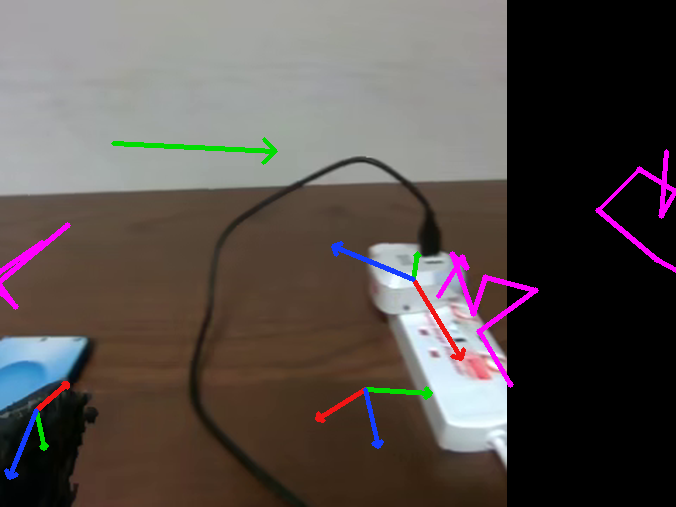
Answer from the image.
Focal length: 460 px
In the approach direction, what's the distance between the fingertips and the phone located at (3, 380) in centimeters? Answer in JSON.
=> {"estimate_cm": 17.9}
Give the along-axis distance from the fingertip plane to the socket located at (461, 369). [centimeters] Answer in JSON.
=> {"estimate_cm": 16.6}
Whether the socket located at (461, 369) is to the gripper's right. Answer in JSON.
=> {"estimate": true}
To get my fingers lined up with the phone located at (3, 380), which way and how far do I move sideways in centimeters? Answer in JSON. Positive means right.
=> {"right_cm": -20.6}
